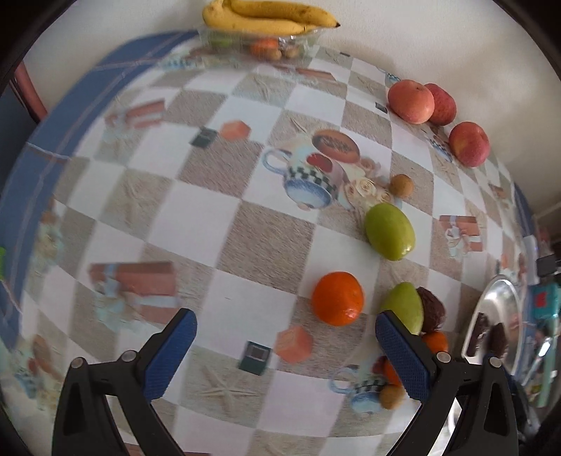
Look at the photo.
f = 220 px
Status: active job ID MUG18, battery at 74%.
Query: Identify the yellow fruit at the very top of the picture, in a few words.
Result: a bunch of bananas
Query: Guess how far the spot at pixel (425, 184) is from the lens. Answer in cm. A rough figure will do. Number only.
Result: 21
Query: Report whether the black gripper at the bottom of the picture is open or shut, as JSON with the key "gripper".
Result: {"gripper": "open"}
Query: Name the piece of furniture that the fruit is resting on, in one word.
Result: Table
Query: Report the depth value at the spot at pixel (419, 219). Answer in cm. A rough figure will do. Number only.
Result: 20
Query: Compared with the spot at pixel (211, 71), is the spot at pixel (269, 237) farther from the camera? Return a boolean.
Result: False
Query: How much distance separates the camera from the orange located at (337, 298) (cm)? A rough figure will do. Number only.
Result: 13
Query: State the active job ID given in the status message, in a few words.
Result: MUG18
